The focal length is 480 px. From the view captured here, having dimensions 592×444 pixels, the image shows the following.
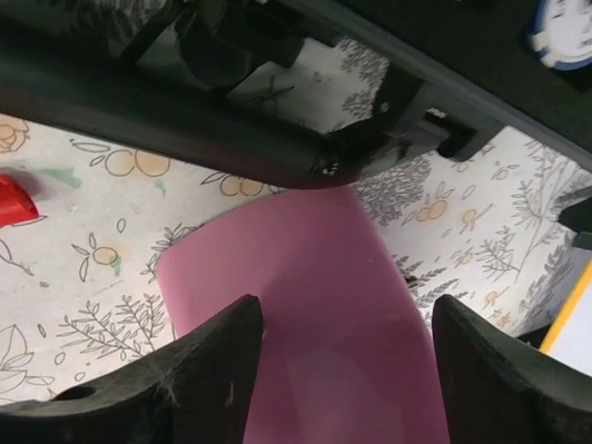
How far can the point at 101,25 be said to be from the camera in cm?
13.5

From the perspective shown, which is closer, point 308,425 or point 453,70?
point 453,70

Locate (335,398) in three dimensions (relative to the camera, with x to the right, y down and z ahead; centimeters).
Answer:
(1.2, 5.3, 14.1)

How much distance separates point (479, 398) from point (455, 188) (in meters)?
0.148

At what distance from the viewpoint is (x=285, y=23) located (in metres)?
0.097

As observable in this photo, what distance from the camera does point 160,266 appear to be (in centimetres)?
19.0

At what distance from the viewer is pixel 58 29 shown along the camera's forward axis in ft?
0.434

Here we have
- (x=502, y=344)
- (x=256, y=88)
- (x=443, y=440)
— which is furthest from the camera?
(x=256, y=88)

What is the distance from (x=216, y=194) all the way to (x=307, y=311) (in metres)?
0.057

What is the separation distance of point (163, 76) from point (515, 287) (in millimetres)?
266

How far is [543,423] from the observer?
59mm

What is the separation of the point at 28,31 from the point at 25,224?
71 millimetres

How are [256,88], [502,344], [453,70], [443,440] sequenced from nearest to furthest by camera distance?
[502,344] → [453,70] → [443,440] → [256,88]

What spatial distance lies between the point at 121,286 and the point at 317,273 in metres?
0.081

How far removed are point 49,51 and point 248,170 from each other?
2.36 inches

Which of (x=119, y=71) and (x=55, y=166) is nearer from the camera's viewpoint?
(x=119, y=71)

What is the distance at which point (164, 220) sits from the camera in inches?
7.09

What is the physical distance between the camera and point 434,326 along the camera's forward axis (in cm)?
13.8

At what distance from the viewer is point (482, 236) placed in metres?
0.255

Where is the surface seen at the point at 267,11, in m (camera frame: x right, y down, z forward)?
(-0.005, -0.040, 0.094)

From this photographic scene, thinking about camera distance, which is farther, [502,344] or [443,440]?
[443,440]

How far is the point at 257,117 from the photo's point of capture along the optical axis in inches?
5.62

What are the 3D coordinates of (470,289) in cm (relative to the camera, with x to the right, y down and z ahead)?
(10.8, 4.2, 28.7)
